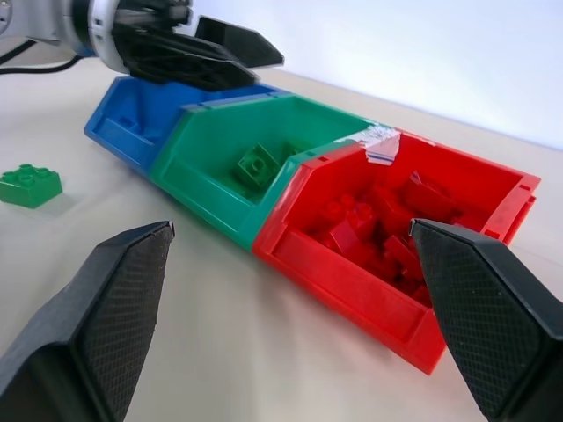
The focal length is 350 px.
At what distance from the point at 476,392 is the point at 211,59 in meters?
0.204

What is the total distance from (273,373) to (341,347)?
41mm

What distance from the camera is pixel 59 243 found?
0.834ft

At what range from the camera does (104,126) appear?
0.330 m

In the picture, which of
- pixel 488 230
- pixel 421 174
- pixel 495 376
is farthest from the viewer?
pixel 421 174

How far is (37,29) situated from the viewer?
0.764ft

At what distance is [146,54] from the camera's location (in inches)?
8.66

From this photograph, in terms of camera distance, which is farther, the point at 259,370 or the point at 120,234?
the point at 259,370

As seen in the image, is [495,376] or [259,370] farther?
[259,370]

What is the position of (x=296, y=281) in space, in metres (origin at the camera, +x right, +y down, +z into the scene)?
(0.012, 0.043, 0.209)

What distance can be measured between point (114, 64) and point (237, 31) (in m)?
0.094

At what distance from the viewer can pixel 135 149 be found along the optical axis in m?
0.293

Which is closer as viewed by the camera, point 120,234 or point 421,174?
point 120,234

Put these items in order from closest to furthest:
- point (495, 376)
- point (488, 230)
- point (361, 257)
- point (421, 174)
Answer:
point (495, 376), point (488, 230), point (361, 257), point (421, 174)

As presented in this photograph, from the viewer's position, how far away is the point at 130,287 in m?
0.072

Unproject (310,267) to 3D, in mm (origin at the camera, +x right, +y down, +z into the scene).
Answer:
(20, 35, 208)

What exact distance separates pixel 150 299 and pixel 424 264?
0.238 ft

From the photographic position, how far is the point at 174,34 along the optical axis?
0.692 feet

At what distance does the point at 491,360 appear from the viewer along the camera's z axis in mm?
67

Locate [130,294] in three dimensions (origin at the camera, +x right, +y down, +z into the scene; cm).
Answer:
(-3.0, 1.8, 7.2)

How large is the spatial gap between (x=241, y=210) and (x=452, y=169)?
0.173m

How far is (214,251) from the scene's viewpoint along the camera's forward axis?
0.259 meters

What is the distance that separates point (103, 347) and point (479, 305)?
0.073m
